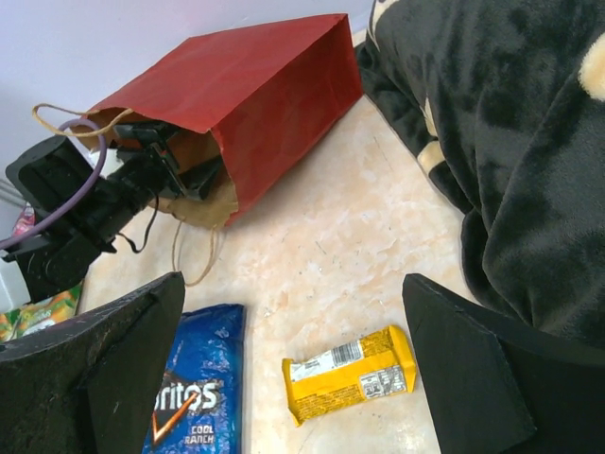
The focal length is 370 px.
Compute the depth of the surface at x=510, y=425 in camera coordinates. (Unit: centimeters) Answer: 7.6 centimeters
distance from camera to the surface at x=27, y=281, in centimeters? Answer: 36.9 centimeters
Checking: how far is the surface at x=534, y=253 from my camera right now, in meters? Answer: 0.221 meters
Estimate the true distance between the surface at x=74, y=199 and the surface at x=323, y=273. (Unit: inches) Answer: 11.1 inches
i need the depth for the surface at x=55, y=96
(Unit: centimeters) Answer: 71.2 centimeters
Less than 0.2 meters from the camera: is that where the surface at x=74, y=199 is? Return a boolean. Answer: false
